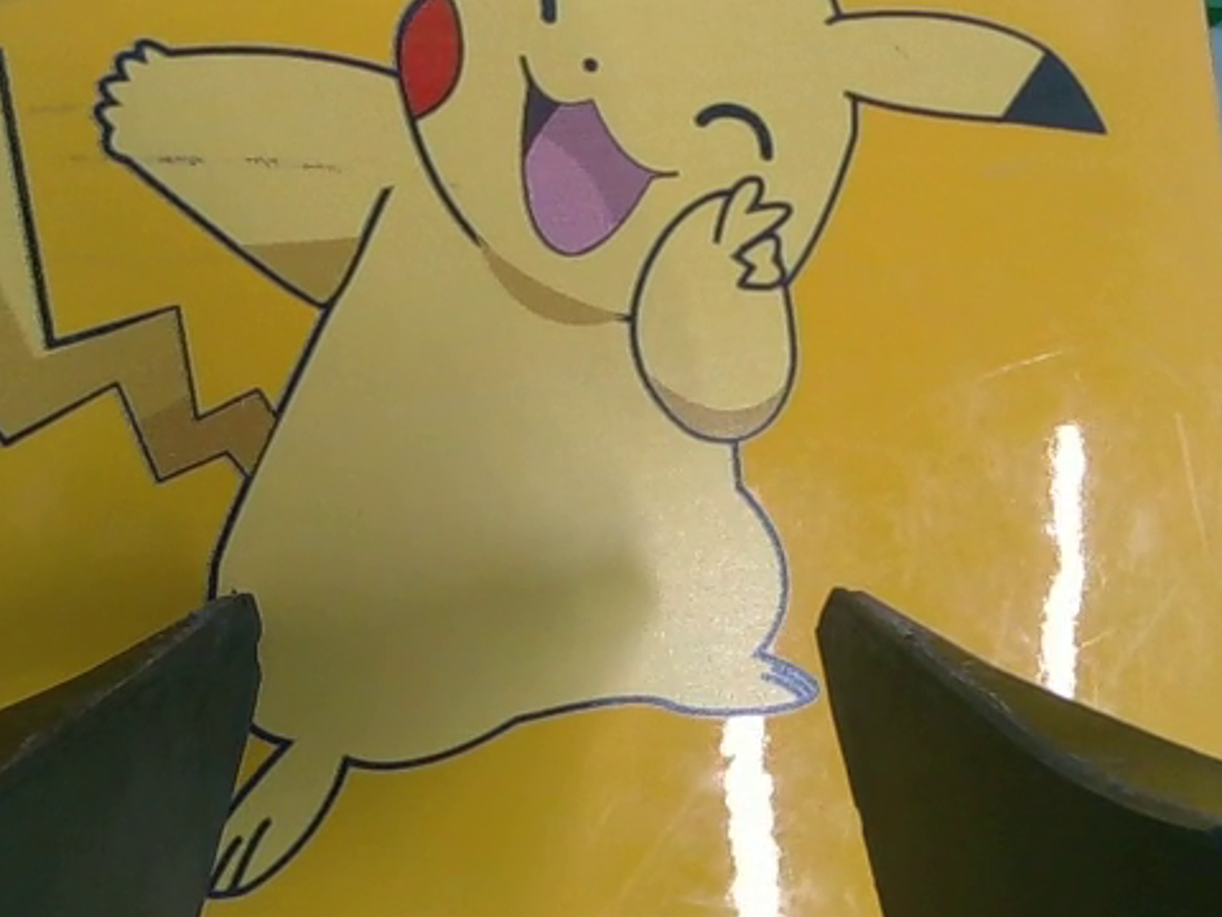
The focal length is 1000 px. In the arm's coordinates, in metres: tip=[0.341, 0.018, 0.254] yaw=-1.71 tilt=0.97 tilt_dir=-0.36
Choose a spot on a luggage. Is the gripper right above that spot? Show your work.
Luggage: at (495, 469)
Going straight down, the gripper lands at: (502, 587)
Error right in the image ≈ -0.001 m
Error up in the image ≈ 0.020 m
Image right, in the arm's axes = (cos(yaw), sin(yaw)) = (cos(-1.71), sin(-1.71)) = (-0.139, -0.990)
Image up, in the arm's axes = (-sin(yaw), cos(yaw)) = (0.990, -0.139)
Move = error right · image right + error up · image up = -0.001 · (-0.139, -0.990) + 0.020 · (0.990, -0.139) = (0.020, -0.002) m
Target = tip + move = (0.341, 0.018) + (0.020, -0.002) = (0.361, 0.016) m
Length of the move = √(0.020² + (-0.002)²) = 0.02010 m
Lined up (within 0.02 m)? 0.02010 ≥ 0.02, so no
